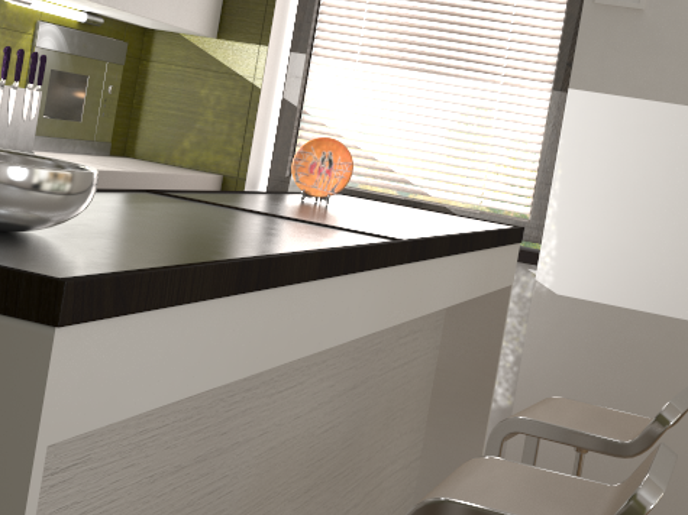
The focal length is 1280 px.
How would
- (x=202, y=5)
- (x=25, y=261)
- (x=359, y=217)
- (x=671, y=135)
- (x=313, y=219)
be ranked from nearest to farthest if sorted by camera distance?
(x=25, y=261), (x=313, y=219), (x=359, y=217), (x=671, y=135), (x=202, y=5)

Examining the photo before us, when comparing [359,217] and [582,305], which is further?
[582,305]

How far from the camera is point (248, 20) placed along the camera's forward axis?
17.0 feet

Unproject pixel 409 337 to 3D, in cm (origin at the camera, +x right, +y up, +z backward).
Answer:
(20, -24, -391)

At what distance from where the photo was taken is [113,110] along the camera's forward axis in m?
5.20

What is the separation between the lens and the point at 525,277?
489cm

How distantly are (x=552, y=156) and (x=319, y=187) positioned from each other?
5.07 feet

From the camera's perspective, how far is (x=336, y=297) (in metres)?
2.44

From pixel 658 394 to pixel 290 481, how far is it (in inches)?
79.6

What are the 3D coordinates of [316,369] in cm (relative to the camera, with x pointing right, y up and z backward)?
(-6, -27, -309)

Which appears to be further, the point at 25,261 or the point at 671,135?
the point at 671,135

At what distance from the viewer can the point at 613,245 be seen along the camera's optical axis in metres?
4.67

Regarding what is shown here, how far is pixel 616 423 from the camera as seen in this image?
3239mm

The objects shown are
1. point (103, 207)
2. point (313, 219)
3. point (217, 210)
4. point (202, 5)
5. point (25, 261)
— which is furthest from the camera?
point (202, 5)

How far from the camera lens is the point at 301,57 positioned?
530 cm

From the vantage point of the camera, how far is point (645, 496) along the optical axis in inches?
86.3

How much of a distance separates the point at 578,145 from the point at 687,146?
0.39 m

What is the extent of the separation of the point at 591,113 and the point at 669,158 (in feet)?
1.07

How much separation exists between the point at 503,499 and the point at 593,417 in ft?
3.20

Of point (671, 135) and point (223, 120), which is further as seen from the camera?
point (223, 120)

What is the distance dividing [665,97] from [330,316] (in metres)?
2.56

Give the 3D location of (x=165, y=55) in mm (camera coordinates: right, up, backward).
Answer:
(-739, 839, -5314)

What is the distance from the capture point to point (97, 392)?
5.24ft
